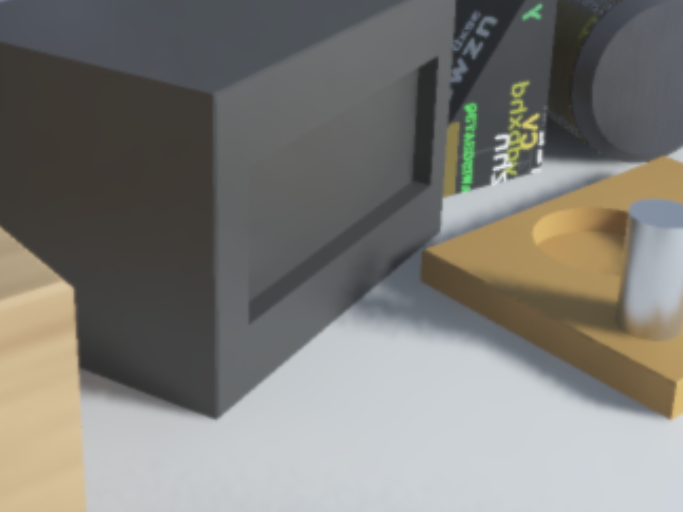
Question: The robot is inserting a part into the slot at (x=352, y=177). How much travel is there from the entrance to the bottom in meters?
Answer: 0.005 meters

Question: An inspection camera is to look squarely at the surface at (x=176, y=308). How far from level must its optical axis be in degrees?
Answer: 0 deg

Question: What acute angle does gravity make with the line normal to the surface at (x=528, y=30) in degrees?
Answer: 90 deg

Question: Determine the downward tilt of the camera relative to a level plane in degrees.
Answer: 28 deg

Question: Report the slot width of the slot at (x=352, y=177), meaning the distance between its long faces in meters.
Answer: 0.033 meters

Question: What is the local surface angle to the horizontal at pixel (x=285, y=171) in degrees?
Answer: 90 deg

